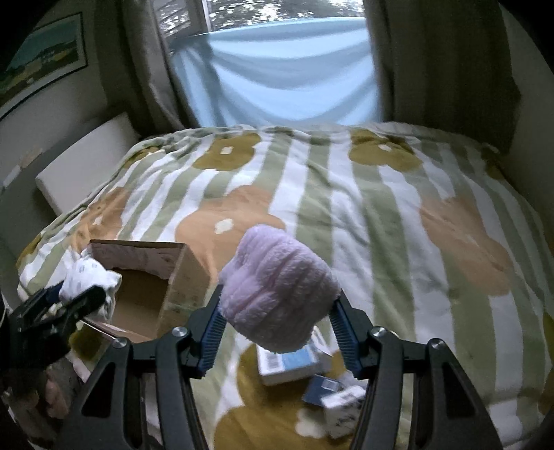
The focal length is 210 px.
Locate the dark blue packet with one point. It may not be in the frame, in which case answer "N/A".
<321, 387>
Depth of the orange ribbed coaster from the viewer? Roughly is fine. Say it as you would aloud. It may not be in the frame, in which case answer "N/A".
N/A
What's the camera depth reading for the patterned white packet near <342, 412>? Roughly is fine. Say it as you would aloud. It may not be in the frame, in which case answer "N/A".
sixteen centimetres
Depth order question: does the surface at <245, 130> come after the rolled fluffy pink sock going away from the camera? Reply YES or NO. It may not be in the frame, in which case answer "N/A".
YES
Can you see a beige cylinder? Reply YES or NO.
NO
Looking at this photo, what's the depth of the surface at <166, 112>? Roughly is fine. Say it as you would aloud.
eighty-nine centimetres
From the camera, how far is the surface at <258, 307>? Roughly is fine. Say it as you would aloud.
nine centimetres
